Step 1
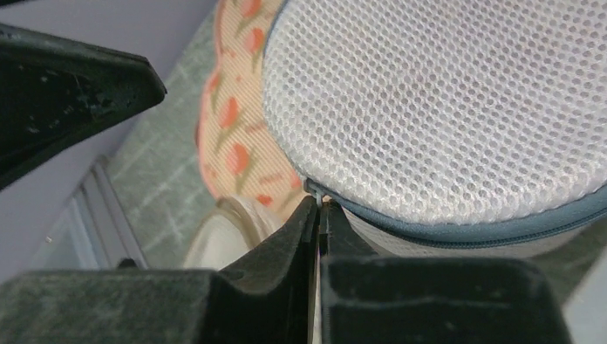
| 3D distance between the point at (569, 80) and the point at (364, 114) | 6.8 centimeters. |
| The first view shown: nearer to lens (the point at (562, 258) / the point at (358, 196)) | The point at (358, 196). |
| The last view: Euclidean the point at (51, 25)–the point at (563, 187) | 52.1 centimeters. |
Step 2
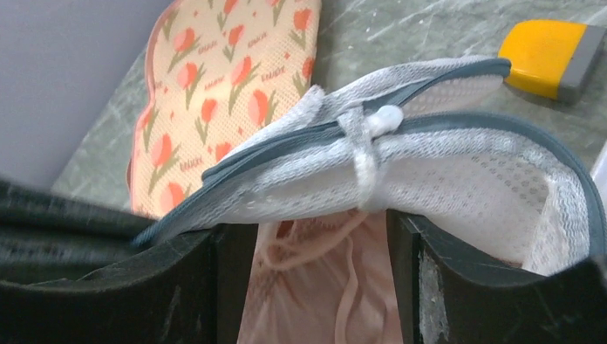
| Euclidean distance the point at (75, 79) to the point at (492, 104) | 48.3 centimeters. |
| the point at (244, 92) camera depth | 31.8 centimeters. |
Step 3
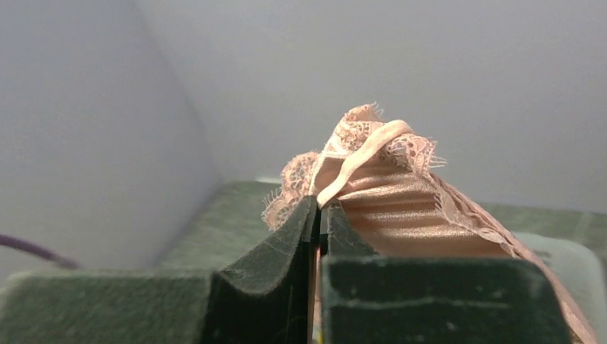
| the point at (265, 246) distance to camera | 9.5 centimeters. |
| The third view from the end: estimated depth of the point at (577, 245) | 19.7 centimeters. |
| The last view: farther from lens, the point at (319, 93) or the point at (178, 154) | The point at (178, 154). |
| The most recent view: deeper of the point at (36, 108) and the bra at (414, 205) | The point at (36, 108). |
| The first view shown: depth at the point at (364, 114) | 13.6 centimeters. |
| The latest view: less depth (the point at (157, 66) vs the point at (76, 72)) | The point at (76, 72). |
